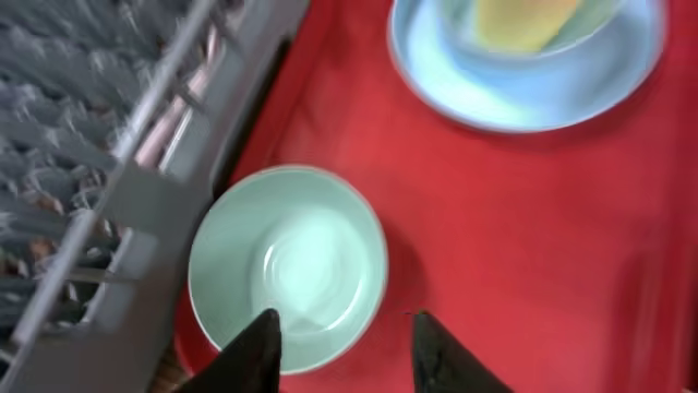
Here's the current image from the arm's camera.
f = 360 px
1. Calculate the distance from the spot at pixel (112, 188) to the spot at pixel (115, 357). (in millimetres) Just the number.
104
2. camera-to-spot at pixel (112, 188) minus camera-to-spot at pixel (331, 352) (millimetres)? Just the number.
-29
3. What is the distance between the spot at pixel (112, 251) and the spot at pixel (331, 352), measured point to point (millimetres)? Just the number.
137
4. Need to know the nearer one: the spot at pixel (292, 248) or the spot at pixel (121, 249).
spot at pixel (121, 249)
